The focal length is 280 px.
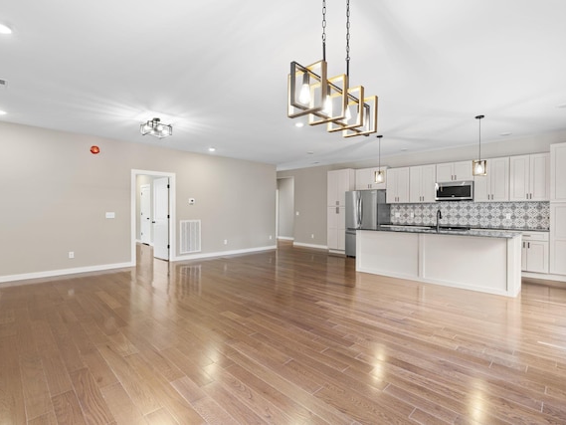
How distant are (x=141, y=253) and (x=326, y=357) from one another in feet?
23.6

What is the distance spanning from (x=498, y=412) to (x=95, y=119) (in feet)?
19.7

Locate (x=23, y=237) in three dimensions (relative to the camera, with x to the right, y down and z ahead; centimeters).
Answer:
(-461, 44, 500)

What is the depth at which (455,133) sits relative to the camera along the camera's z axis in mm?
5496

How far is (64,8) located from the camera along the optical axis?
2.14m

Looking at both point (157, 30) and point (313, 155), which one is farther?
point (313, 155)

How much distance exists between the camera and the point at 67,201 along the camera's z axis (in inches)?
214

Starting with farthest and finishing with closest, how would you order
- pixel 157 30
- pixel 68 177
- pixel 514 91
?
pixel 68 177 > pixel 514 91 > pixel 157 30

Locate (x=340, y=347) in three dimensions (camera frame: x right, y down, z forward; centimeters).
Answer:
(53, 126, 263)

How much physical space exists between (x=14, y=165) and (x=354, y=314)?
20.0ft

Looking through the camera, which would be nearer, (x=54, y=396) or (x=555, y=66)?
(x=54, y=396)

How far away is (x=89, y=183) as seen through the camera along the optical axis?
5693mm

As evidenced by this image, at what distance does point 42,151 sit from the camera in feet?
17.0

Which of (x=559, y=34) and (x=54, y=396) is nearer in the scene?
(x=54, y=396)

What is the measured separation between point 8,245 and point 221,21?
17.7 ft

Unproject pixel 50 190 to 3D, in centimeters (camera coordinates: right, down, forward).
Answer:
(-435, -41, 527)

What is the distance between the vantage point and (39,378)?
2122 millimetres

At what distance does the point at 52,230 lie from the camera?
5281mm

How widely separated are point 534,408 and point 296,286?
3240 mm

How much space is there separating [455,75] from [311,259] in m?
5.16

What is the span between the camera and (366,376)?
7.17 ft

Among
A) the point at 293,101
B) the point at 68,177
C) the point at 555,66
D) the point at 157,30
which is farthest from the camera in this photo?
the point at 68,177

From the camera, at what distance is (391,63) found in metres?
2.92
